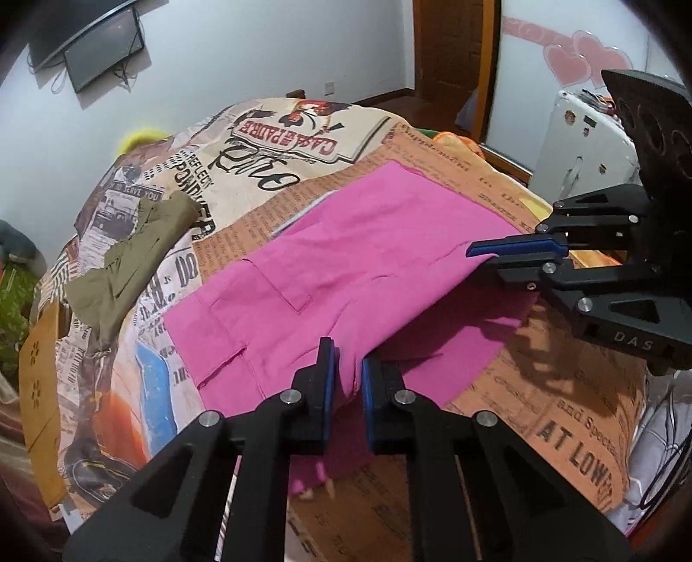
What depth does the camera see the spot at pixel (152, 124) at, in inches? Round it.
35

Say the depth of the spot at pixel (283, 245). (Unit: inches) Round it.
9

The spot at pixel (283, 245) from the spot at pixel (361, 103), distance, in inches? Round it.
78

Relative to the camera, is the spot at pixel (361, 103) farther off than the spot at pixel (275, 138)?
yes

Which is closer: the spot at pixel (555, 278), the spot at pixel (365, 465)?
spot at pixel (555, 278)

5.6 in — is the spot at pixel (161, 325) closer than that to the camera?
no

